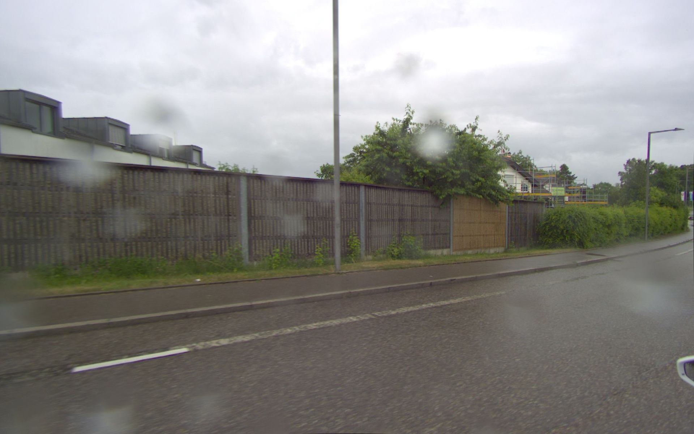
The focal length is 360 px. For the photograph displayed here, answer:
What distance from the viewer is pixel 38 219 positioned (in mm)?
7027

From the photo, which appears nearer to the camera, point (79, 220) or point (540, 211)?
point (79, 220)

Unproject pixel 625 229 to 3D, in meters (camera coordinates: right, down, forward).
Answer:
(20.51, 0.73, 26.44)

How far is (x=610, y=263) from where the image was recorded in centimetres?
1292

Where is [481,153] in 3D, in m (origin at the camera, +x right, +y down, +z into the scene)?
(5.24, -2.55, 14.17)

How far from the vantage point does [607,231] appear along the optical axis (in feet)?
74.6

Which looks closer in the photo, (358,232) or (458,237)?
(358,232)

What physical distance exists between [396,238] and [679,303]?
7.22 m

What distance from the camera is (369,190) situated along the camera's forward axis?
36.7ft

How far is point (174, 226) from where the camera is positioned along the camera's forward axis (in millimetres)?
8253

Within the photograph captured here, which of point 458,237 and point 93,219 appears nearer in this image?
point 93,219

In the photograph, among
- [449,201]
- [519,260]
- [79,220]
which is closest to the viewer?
[79,220]

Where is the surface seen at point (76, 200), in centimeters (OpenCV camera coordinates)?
(-560, -38, 730)

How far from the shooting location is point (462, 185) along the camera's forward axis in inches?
606

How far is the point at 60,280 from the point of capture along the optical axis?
678 centimetres

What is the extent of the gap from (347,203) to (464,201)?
663 centimetres

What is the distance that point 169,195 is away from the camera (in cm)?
819

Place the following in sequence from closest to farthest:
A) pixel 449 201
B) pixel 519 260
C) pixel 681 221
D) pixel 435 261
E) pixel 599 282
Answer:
pixel 599 282
pixel 435 261
pixel 519 260
pixel 449 201
pixel 681 221

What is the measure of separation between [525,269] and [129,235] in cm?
1087

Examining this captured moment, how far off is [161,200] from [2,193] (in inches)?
104

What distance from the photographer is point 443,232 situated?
46.2 ft

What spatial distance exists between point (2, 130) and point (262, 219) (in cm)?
1245

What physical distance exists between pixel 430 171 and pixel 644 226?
87.4 feet
